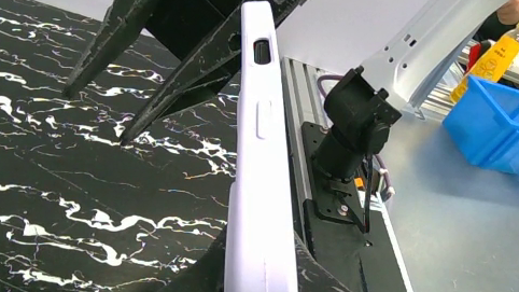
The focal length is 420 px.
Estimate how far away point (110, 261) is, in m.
0.395
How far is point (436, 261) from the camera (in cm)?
57.4
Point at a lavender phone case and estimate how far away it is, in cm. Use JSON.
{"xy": [260, 202], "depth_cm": 8.4}
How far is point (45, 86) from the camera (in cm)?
52.5
